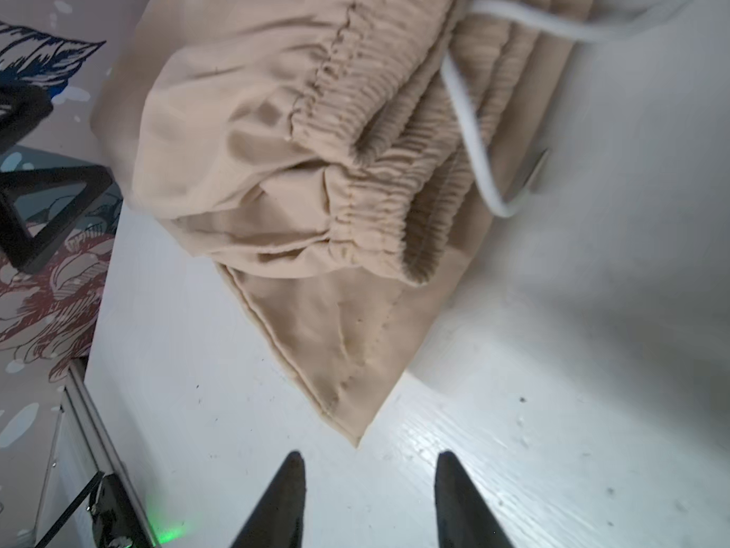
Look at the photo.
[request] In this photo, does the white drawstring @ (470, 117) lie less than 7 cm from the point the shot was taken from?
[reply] No.
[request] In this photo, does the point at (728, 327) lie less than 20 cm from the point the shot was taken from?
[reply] Yes.
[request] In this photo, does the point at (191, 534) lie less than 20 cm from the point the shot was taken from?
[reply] No.
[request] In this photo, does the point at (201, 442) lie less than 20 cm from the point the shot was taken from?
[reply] No.
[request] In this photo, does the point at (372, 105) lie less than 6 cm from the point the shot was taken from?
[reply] No.
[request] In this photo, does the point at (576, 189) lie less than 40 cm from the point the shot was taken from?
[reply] Yes.
